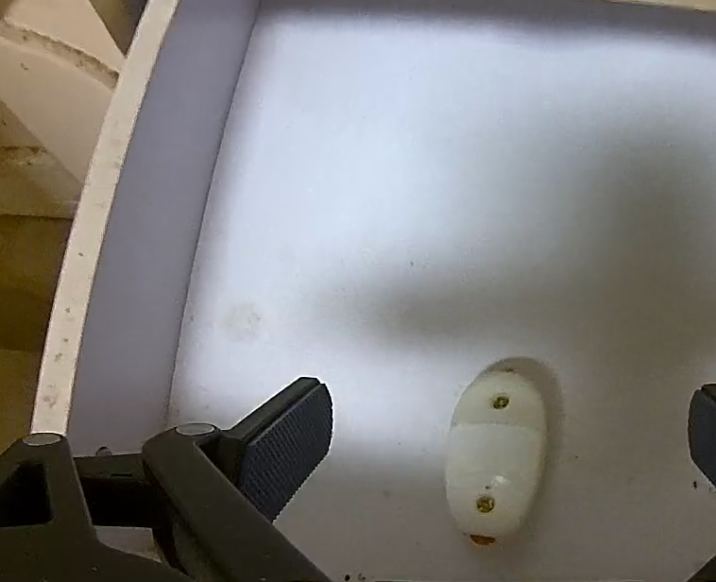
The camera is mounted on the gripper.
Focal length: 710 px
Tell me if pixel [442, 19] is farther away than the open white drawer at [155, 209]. yes
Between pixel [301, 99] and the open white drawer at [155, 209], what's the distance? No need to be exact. Approximately 8 cm.
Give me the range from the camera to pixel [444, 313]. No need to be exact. Depth: 25 cm.
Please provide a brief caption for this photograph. Gripper above a white surface
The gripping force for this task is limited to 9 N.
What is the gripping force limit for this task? 9 N
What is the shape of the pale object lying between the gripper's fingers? The object has an elongated oval shape.
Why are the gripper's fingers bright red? The gripper's fingers are not bright red; they are black.
